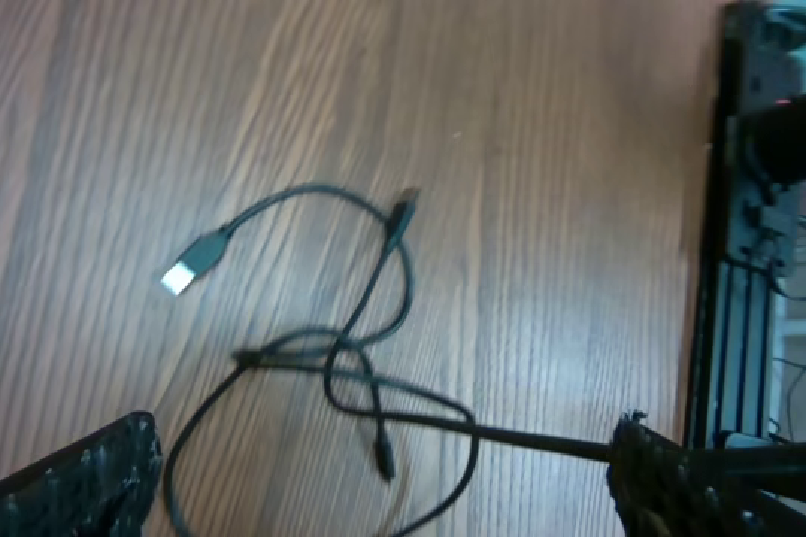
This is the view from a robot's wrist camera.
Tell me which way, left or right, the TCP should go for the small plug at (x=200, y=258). Left
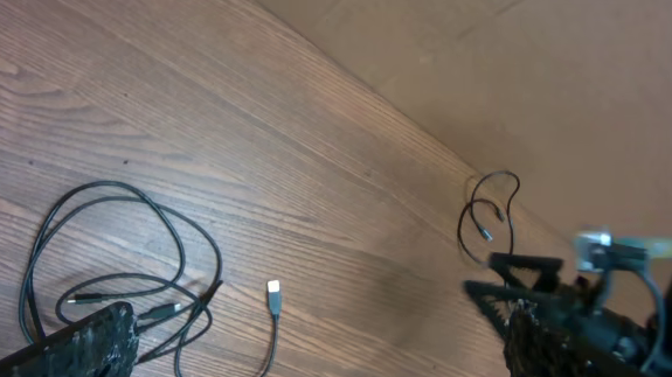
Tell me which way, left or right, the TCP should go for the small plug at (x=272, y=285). Left
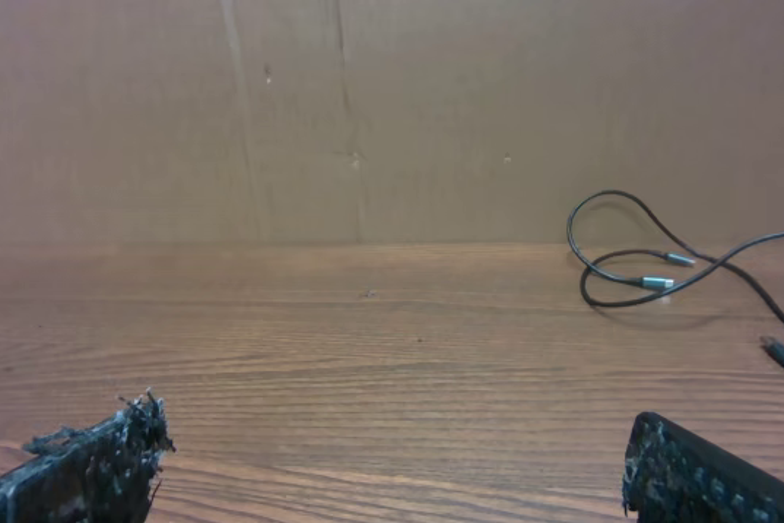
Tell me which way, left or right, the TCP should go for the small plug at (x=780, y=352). Right
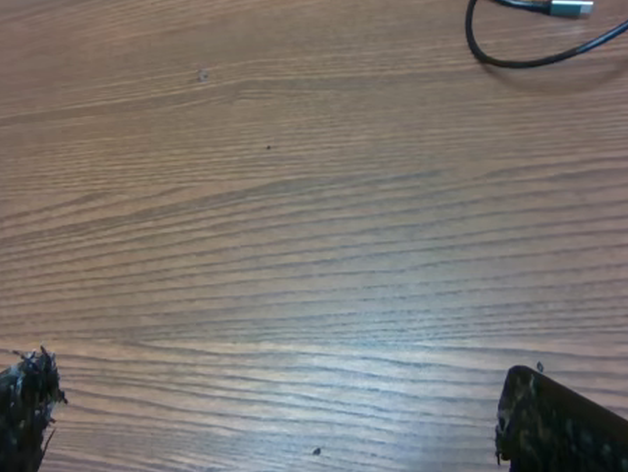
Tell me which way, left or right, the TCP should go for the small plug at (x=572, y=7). Right
